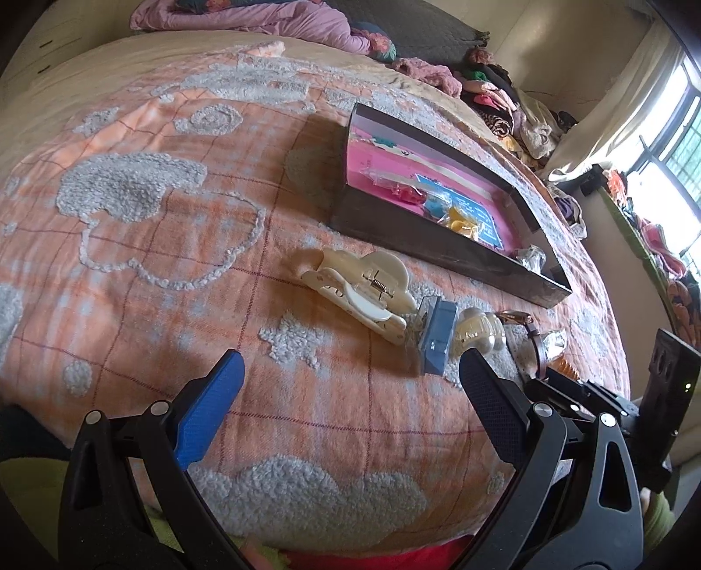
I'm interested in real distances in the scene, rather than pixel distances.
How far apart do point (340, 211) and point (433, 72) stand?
62.35 inches

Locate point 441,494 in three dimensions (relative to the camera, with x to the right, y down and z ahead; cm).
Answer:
(6.0, 14.0, 12.7)

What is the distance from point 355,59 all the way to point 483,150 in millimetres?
745

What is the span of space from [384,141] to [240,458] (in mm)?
380

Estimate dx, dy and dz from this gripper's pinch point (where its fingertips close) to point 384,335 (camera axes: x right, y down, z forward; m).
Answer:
(0.022, 0.000, 0.037)

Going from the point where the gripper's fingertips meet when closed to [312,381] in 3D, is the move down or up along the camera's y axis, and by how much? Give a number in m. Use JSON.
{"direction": "down", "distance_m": 0.020}

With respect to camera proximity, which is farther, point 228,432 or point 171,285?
point 171,285

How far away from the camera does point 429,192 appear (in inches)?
10.03

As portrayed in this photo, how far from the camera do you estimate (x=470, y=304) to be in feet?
0.723

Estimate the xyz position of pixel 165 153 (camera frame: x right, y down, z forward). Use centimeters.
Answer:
(-15.9, -10.9, 17.4)

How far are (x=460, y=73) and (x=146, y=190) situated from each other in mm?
2160

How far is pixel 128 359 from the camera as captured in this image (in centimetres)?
10.2

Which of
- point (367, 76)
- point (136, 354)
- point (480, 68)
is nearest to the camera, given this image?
point (136, 354)

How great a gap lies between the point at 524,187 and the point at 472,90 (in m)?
1.234

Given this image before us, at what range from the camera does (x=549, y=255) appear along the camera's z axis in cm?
29.1

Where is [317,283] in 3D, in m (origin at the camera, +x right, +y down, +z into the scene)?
(-0.019, 0.002, 0.160)

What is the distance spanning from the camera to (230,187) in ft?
0.584

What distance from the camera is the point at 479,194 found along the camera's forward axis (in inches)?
14.70

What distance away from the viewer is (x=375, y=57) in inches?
43.60

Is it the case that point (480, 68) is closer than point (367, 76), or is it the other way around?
point (367, 76)

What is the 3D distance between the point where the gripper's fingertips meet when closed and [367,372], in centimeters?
3.2

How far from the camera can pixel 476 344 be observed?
6.67 inches

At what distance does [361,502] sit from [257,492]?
0.057 metres

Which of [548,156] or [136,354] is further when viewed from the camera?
[548,156]

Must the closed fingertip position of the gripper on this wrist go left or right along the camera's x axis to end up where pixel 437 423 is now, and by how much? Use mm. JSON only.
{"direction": "right", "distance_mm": 57}

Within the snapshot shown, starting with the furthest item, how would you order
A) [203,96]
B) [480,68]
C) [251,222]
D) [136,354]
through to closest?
[480,68] > [203,96] > [251,222] > [136,354]

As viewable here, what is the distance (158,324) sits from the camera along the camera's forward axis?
12.0 centimetres
